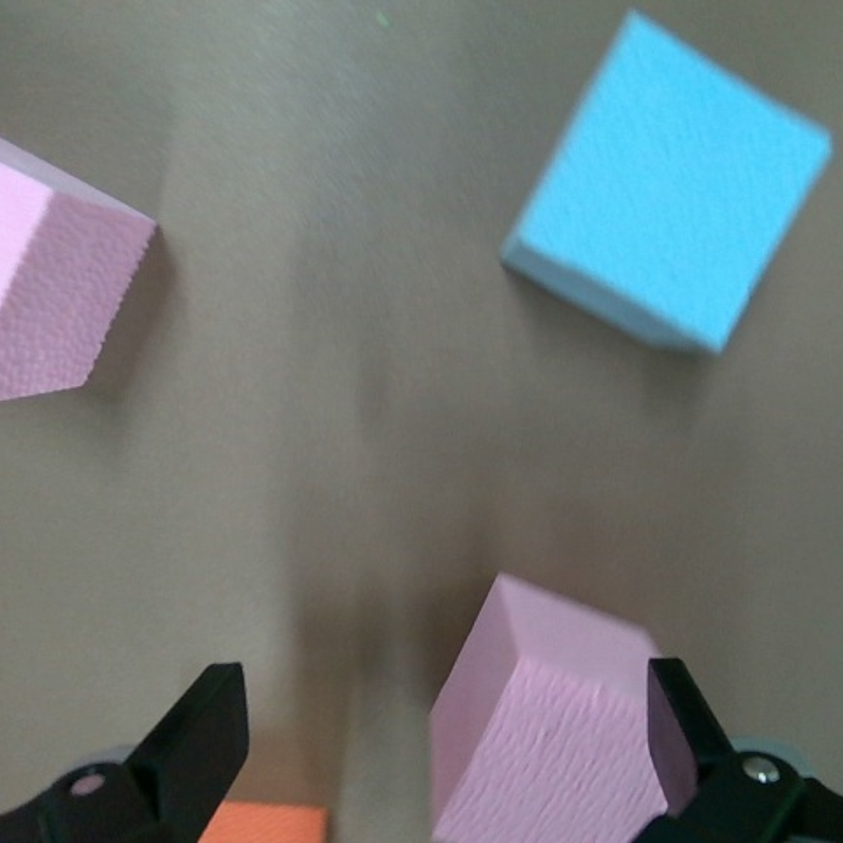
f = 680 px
Input: If a finger tracing straight across the picture must touch the light blue block at pixel <677, 180> before the pink block at pixel <34, 253>, does it start from the left or right?
Output: right
Input: In the camera view, is neither 'the gripper is right of the pink block at pixel <34, 253>' nor 'the pink block at pixel <34, 253> is left of the gripper' false?
Output: yes
Input: Bucketing x into two bins where bin 0 is the left half, which does the light blue block at pixel <677, 180> fall in, column 1 or column 0?
Output: column 1
